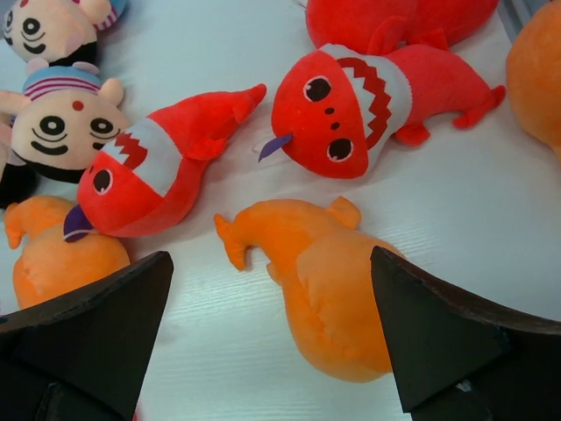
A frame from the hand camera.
1. Tell the distance of the fingers tips to the tail fin seen at <234, 249>. No need to be exact.
about 0.22 m
2. By how much should the gripper move forward to bring its tips level with the red toy seen at <138, 188>? No need to be exact.
about 0.14 m
3. How far forward until the jaws are level with the orange toy seen at <53, 267>? No need to be exact.
about 0.09 m
4. How far left or right should I steer the arm to line up with the red toy seen at <138, 188>? No need to be exact.
left 0.12 m
